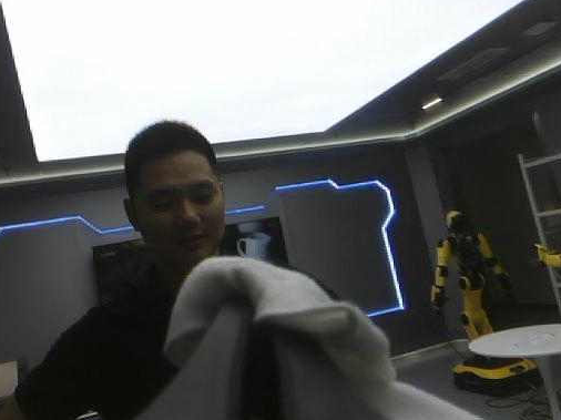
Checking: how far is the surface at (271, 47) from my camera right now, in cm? ~324.0 cm
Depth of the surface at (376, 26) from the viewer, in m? ~3.222 m
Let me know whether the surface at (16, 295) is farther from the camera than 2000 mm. yes
